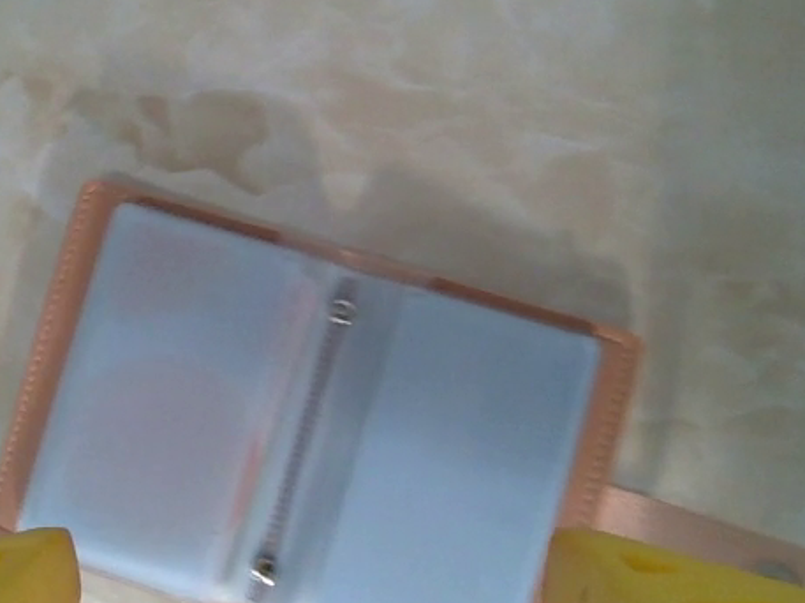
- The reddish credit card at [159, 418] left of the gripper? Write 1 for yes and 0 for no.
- 1
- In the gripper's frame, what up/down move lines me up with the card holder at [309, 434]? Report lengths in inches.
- 1.6 in down
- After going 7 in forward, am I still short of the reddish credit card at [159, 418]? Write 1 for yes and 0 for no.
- 0
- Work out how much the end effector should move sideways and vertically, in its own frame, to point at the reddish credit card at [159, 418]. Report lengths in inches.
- 1.6 in to the left, 1.4 in down
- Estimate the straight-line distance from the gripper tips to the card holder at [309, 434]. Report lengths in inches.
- ~3.6 in
